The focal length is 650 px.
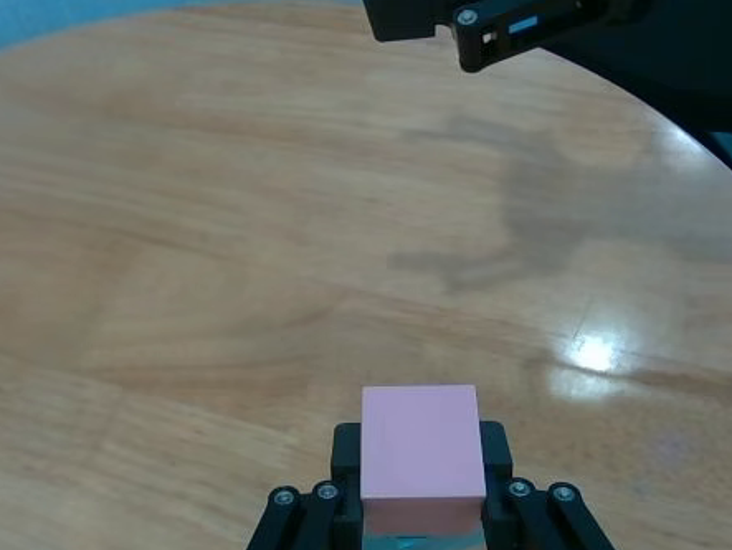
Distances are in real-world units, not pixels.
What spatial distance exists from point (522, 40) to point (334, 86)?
0.24 meters

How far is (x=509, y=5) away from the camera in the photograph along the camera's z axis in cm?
15.9

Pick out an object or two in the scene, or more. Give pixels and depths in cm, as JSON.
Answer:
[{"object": "pink block", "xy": [420, 440], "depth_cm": 15.9}]

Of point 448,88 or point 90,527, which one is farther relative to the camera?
point 448,88

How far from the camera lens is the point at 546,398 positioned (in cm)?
26.7

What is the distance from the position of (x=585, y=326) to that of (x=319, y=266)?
0.414ft

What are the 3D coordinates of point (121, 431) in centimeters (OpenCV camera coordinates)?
(-10.0, 6.4, 26.8)

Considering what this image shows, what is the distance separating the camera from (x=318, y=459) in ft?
0.84

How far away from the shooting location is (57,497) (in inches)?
9.94

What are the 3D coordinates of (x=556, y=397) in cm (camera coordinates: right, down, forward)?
(7.9, 5.1, 26.7)

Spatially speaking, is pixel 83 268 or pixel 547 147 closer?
pixel 83 268

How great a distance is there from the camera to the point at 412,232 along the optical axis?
1.066ft

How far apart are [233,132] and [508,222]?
0.543 feet

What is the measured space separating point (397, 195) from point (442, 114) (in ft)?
0.23

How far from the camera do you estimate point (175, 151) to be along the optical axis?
0.37 m

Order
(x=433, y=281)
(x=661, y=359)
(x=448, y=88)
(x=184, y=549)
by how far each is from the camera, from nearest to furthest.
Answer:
(x=184, y=549) < (x=661, y=359) < (x=433, y=281) < (x=448, y=88)

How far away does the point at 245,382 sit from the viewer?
27.9 cm

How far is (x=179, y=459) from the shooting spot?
0.26m
